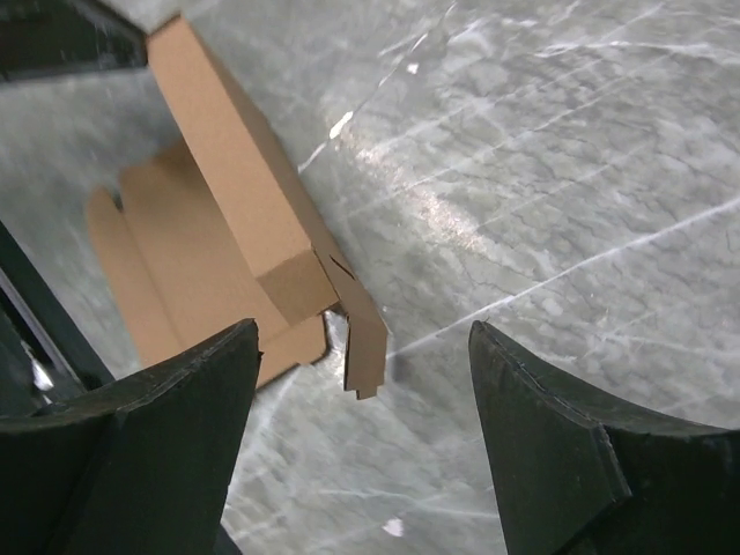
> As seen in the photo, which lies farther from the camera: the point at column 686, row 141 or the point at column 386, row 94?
The point at column 386, row 94.
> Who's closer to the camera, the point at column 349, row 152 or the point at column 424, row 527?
The point at column 424, row 527.
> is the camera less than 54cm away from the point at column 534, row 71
Yes.
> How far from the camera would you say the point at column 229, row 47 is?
28.8cm.
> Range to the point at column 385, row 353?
22.9cm.
